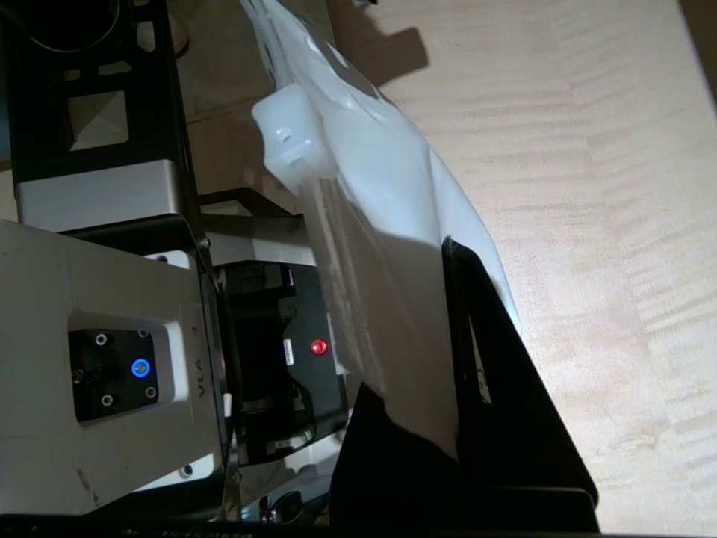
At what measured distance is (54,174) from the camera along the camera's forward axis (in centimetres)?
45.5

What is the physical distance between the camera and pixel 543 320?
264 mm

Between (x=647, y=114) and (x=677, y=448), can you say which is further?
(x=647, y=114)

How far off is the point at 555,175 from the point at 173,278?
0.985 ft

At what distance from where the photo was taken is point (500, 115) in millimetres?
284

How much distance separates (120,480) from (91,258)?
0.12 meters

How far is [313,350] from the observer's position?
0.79 m

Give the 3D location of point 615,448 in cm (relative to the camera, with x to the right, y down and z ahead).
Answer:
(13.9, 9.8, 25.0)

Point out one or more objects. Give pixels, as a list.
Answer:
- film (379, 187)

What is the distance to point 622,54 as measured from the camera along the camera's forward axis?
0.921 ft

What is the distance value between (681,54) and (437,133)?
157 millimetres

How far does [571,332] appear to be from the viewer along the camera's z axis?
0.26 m

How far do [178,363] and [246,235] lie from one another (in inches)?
18.24

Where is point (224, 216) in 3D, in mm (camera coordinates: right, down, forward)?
(-230, -92, 855)

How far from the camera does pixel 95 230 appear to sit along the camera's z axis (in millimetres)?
449

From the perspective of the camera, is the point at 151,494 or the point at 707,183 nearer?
the point at 707,183

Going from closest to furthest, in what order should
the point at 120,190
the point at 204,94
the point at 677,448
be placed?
the point at 677,448 → the point at 120,190 → the point at 204,94

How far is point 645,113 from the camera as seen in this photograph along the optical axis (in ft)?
0.90
